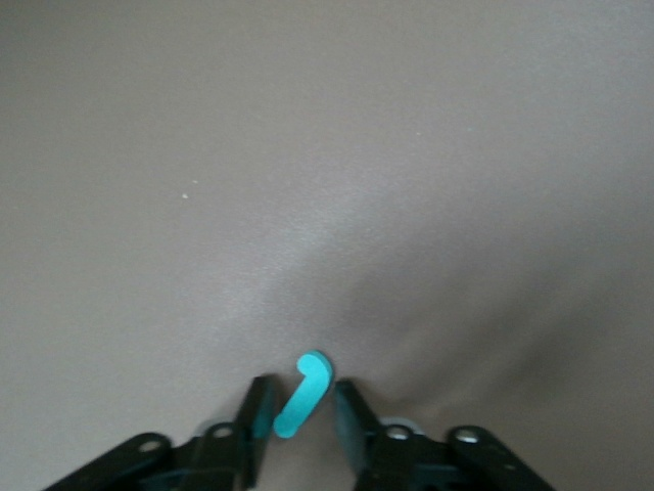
Q: I want the one farther from the camera, pixel x=550, y=171 or pixel x=38, y=275.
A: pixel x=38, y=275
Q: Tell me the distance from the viewpoint to pixel x=239, y=397. (Unit: centimeters) No need to be exact. Number only.
A: 16
Q: Need depth of pixel x=445, y=171 from the camera. (Unit: centimeters) No need to be exact. Number only.
A: 15
Q: Could you estimate how far pixel x=413, y=394 is from the camera? (Unit: centimeters) No need to be exact. Number only.
A: 15
Q: How far is pixel x=520, y=423 from me, looking through this camera? (Unit: centimeters) No need to be exact. Number only.
A: 14
Q: Range to pixel x=412, y=407? (Unit: centimeters) No need to be exact. Number only.
A: 15
